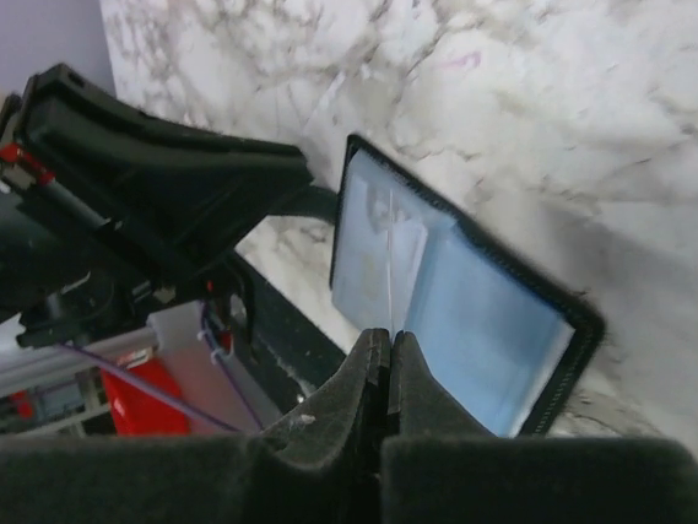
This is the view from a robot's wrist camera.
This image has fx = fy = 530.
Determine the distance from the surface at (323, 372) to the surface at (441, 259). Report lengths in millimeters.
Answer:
184
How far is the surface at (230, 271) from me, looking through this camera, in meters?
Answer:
0.465
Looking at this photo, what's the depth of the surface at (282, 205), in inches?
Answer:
12.0
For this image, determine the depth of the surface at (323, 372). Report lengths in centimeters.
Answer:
38.2
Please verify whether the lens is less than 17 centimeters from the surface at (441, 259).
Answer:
No
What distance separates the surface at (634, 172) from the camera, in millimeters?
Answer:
154
